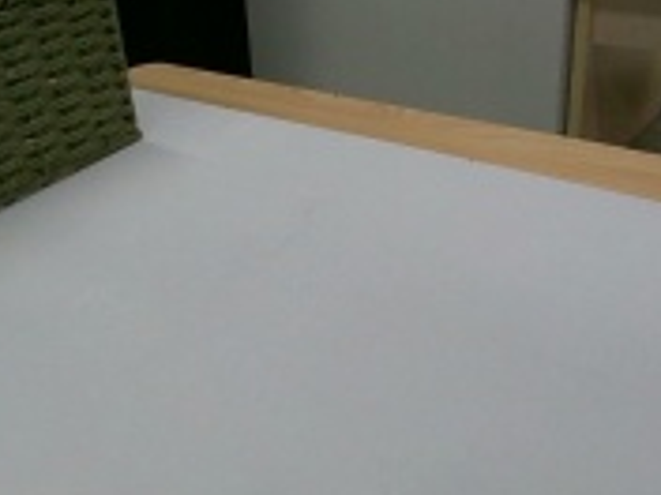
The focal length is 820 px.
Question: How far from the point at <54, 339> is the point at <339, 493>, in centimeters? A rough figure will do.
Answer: 17 cm

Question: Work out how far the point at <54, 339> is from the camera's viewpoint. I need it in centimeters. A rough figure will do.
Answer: 37 cm

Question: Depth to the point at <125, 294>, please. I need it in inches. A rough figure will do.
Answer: 16 in

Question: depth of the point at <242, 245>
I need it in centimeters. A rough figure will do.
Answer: 43 cm

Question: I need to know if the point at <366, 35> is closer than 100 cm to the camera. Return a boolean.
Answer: false

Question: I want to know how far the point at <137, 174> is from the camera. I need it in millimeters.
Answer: 520 mm

